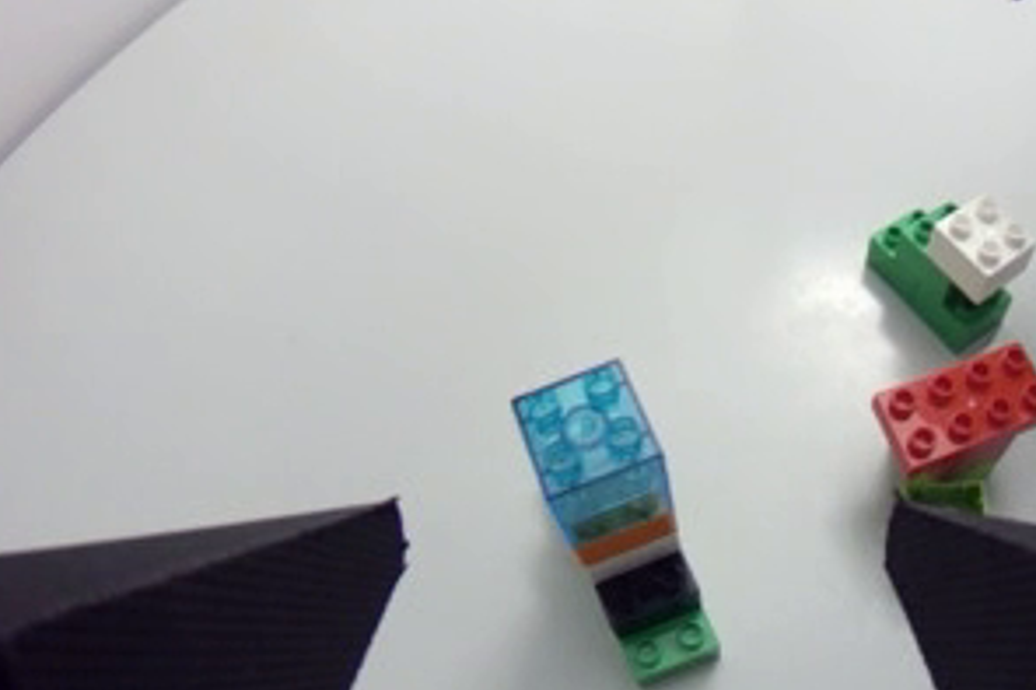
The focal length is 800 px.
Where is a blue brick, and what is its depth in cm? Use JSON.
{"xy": [593, 446], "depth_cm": 19.6}
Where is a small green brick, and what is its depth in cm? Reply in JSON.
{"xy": [680, 642], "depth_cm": 25.2}
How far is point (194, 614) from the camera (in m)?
0.064
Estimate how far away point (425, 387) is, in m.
0.346
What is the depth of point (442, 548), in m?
0.302
